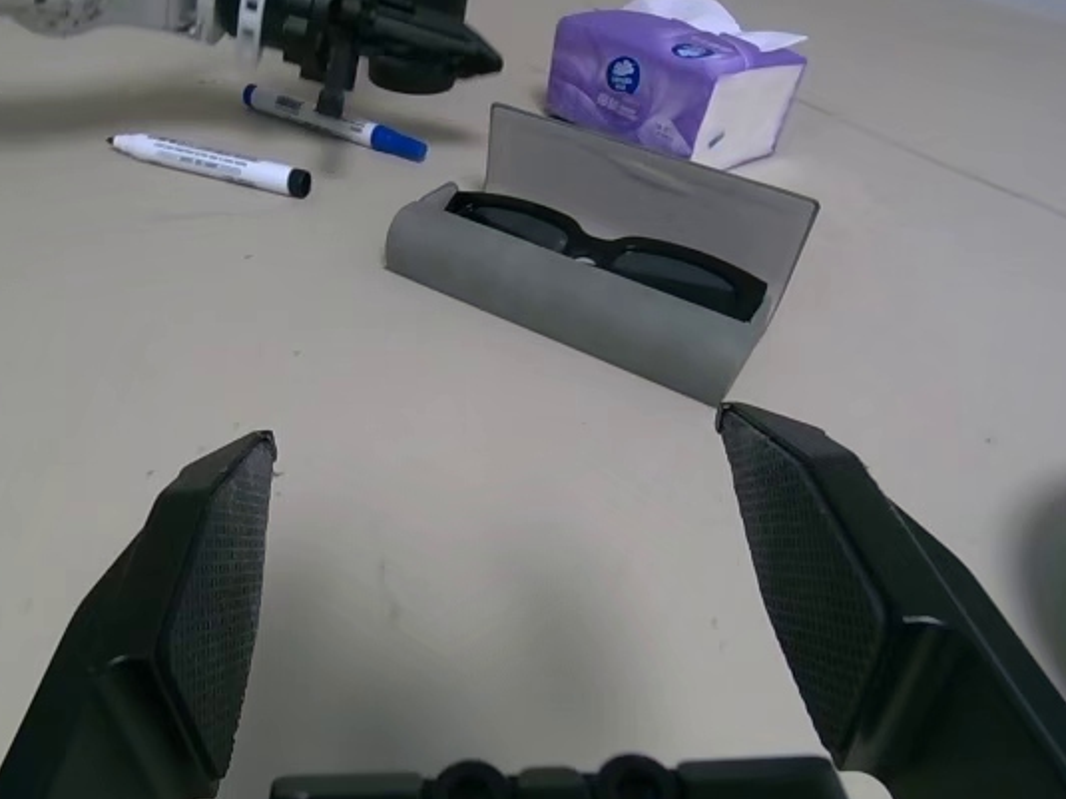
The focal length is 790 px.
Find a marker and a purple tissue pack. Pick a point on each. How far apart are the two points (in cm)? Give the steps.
Marker: pixel (375, 136), depth ≈ 44.3 cm
Purple tissue pack: pixel (676, 88), depth ≈ 43.0 cm
Offset in the image plane ≈ 16.8 cm
Depth offset = 44.3 - 43.0 = 1.3 cm
Distance = sqrt(offset in the image plane^2 + depth offset^2) = sqrt(16.8^2 + 1.3^2) = 16.9 cm
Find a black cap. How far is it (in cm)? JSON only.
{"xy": [299, 178], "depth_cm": 39.0}
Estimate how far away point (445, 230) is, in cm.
32.6
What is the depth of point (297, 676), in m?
0.19
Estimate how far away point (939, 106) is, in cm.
59.9
